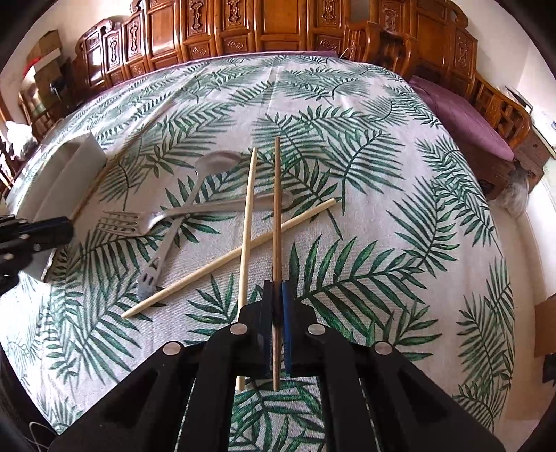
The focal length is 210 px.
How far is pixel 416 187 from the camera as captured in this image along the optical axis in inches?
7.03

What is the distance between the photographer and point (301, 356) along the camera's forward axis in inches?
2.77

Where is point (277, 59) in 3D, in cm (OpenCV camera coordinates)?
(0.2, -42.1, 38.7)

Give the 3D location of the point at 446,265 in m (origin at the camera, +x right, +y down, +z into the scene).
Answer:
(0.143, 0.026, 0.139)

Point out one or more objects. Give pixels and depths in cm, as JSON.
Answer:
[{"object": "pale chopstick", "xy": [229, 259], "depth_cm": 14.9}]

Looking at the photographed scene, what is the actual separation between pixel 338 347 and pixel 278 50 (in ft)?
4.003

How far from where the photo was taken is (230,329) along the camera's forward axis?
79 mm

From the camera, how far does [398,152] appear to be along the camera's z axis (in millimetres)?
205

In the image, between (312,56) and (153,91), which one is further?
(312,56)

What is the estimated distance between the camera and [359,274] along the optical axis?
0.140m

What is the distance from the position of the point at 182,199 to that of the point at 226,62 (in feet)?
1.489

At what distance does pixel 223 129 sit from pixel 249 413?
27.4cm

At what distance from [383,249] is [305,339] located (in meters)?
0.104

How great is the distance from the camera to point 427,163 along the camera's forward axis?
19.7 centimetres

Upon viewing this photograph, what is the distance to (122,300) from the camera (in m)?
0.133

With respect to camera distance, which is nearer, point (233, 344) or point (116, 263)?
point (233, 344)

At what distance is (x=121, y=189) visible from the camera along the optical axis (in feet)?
0.628

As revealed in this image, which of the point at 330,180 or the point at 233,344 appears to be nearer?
the point at 233,344
